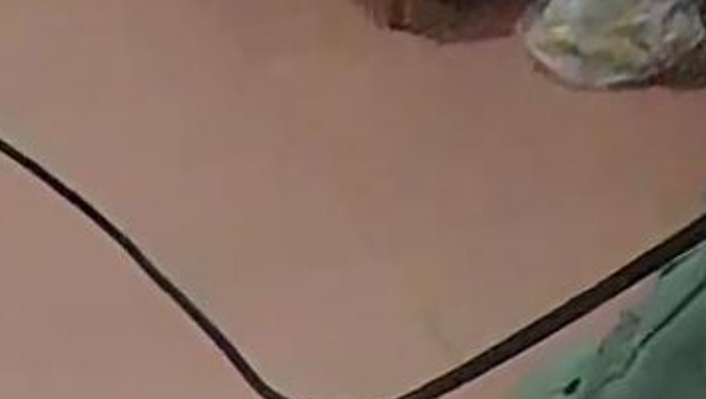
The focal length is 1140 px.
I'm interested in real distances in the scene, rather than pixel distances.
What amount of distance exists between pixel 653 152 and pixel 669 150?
2.8 cm

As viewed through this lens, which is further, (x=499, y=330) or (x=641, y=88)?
(x=499, y=330)

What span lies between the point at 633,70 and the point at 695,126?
17.3 cm

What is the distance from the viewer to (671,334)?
11.10 inches

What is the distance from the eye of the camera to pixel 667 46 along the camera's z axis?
1.765 metres

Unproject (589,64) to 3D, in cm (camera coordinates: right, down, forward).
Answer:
(35.3, -20.2, 172.7)

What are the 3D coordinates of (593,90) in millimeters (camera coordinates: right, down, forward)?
(364, -165, 1750)

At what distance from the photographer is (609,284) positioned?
311mm

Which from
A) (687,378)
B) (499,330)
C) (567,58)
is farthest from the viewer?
(499,330)

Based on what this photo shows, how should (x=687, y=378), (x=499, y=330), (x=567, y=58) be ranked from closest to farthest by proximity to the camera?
(x=687, y=378) → (x=567, y=58) → (x=499, y=330)

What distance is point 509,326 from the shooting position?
81.82 inches

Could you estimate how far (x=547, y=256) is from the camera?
1.920 m

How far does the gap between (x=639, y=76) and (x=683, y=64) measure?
0.253 feet

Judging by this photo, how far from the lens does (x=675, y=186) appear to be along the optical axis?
1.852 m

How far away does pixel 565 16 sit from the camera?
1786mm

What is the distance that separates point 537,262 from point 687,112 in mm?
343

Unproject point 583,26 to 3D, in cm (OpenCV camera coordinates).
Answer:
(35.0, -26.3, 175.5)

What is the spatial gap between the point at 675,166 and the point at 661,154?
30 millimetres

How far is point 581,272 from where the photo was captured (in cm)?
195.5

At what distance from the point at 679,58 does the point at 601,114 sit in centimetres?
14.8

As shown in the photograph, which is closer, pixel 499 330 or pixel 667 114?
pixel 667 114

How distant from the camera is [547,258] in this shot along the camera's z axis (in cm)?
192.0

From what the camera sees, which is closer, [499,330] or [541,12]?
[541,12]
